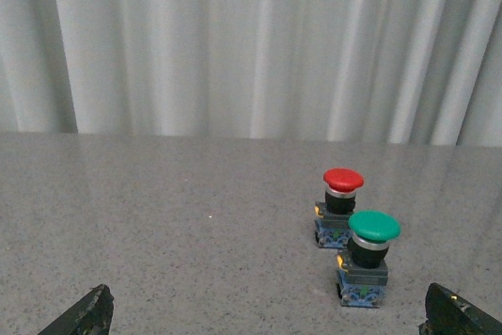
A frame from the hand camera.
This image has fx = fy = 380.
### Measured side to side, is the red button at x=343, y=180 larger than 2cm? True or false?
true

